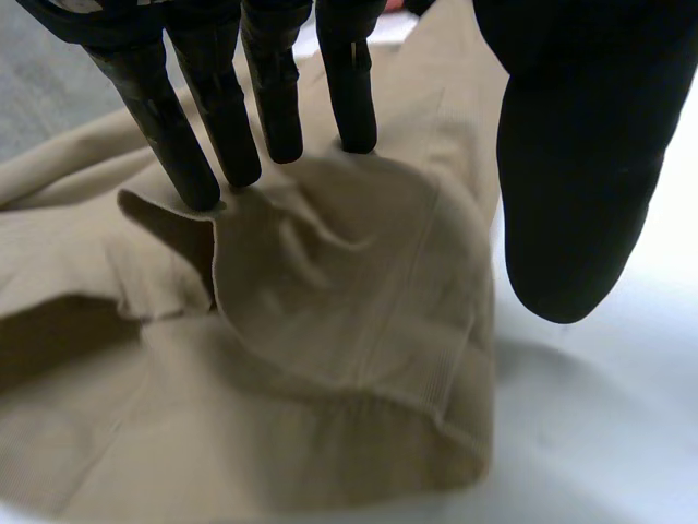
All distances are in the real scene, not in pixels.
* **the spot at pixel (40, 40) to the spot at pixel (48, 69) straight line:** 4 centimetres
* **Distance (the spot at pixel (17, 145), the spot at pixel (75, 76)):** 13 centimetres
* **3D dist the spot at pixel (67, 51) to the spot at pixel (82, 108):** 8 centimetres
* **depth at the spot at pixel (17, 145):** 62 centimetres
